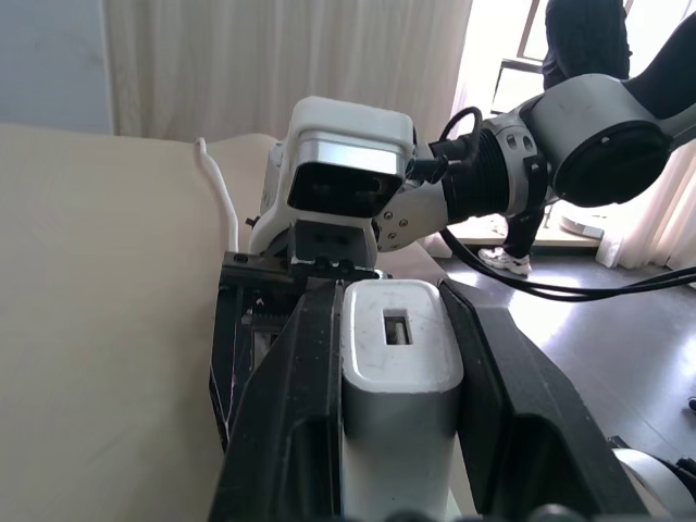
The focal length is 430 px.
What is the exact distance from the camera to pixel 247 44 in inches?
46.53

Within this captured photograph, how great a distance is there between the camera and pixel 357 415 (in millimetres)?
75

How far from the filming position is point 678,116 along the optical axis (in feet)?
0.862

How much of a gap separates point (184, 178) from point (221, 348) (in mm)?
333

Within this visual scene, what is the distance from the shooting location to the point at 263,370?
0.066m

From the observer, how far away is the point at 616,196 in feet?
0.938

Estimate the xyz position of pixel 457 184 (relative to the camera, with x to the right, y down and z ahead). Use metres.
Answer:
(0.071, -0.051, 0.278)

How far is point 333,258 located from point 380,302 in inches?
4.05

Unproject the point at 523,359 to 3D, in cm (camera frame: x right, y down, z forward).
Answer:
(2.7, 1.5, 6.6)

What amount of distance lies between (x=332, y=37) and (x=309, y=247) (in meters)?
1.222

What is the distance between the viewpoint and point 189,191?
16.51 inches

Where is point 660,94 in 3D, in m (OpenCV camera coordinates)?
(0.195, -0.106, 0.263)

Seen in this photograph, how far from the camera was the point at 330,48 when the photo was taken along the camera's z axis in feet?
4.079

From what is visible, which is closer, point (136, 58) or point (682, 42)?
point (682, 42)

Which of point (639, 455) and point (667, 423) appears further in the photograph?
point (667, 423)

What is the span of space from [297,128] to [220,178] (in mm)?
320

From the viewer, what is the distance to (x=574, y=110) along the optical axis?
0.272 metres

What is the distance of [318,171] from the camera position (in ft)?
0.512

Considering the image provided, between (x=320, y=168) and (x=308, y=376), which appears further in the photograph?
(x=320, y=168)

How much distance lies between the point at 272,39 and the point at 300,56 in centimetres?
9.0

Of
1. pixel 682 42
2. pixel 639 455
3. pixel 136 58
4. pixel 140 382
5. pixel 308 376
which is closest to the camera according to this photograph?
pixel 308 376

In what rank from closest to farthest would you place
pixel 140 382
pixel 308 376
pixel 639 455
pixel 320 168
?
pixel 308 376, pixel 320 168, pixel 140 382, pixel 639 455

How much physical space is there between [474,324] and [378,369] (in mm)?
19
